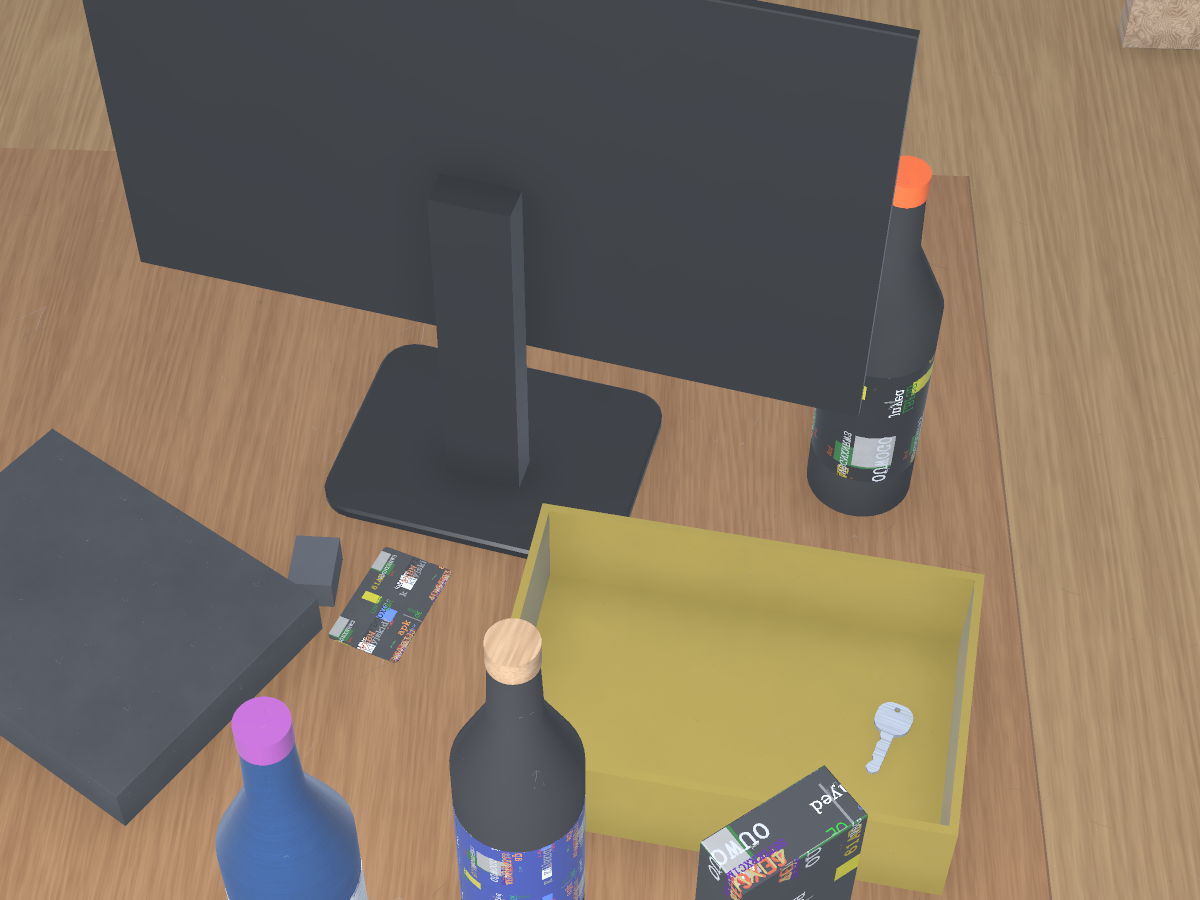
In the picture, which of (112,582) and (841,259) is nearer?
(841,259)

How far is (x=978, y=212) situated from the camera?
9.427 ft

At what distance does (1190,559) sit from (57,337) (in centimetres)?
143.1

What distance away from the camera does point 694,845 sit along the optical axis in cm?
134.4

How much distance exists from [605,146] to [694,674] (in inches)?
14.66

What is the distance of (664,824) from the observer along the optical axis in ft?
4.37

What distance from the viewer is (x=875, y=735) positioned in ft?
4.60

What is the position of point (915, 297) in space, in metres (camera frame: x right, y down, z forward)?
(0.205, -0.099, 1.372)

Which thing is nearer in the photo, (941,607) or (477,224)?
(477,224)

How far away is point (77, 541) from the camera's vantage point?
145.7 centimetres

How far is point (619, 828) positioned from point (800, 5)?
2.04m

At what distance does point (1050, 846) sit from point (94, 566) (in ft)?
3.95

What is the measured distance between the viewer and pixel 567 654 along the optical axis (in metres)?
1.44

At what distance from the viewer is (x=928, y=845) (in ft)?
4.23

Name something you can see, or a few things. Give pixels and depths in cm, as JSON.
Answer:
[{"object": "bottle", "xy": [518, 782], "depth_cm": 114.1}, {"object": "block", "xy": [317, 567], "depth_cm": 146.0}]

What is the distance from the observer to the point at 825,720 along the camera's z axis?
1410mm

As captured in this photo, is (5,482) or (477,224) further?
(5,482)

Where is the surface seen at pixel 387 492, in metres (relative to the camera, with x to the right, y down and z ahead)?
(-0.153, 0.031, 1.523)
